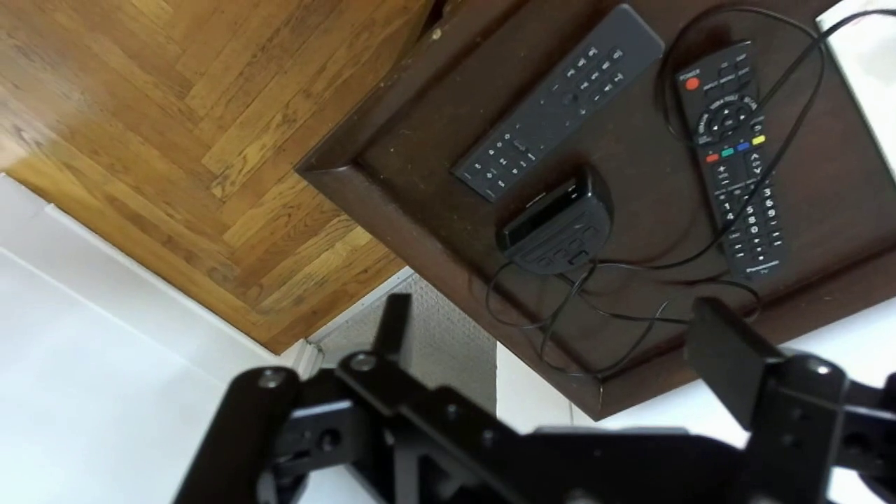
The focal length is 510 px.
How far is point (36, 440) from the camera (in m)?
1.101
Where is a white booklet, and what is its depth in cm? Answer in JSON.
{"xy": [863, 43], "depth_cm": 34.5}
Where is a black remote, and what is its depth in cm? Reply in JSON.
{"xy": [620, 47], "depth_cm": 34.1}
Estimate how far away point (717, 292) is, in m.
0.496
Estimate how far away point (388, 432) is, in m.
0.098
